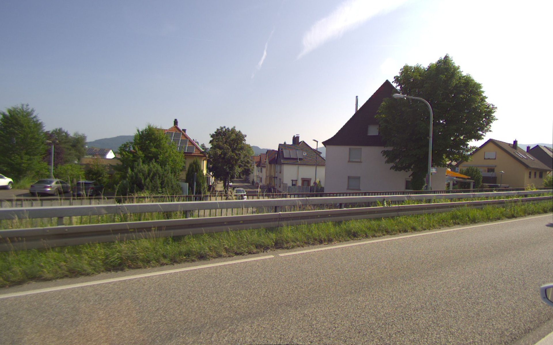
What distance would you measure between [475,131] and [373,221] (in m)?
20.0

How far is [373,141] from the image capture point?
30039 millimetres

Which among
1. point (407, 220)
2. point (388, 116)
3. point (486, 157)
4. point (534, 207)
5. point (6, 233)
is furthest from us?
point (486, 157)

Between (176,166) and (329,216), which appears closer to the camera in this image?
(329,216)

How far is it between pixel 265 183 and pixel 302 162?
20220 millimetres

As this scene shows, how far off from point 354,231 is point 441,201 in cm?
436

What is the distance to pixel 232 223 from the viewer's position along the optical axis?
5.66 meters

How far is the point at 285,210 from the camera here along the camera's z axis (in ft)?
20.7

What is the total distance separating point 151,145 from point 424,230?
2708 cm

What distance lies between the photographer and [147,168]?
15.8 meters

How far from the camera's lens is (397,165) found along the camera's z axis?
2622 cm

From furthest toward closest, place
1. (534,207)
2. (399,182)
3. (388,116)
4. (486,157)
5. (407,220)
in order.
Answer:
(486,157) > (399,182) > (388,116) > (534,207) > (407,220)

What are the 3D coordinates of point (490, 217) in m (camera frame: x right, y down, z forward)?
(7.80, 1.52, 10.46)

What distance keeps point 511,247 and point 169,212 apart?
7147mm

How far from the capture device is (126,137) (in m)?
28.9

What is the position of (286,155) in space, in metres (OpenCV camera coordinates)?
(1.42, -3.43, 53.37)

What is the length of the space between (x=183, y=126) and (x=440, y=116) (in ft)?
127

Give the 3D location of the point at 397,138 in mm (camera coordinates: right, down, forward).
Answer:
(10197, -2993, 24299)

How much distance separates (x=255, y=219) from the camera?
5952 millimetres

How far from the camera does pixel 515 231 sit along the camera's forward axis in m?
8.01

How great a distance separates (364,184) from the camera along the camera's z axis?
3049cm

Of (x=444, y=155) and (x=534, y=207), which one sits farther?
(x=444, y=155)

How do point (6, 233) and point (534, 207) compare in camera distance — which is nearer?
point (6, 233)
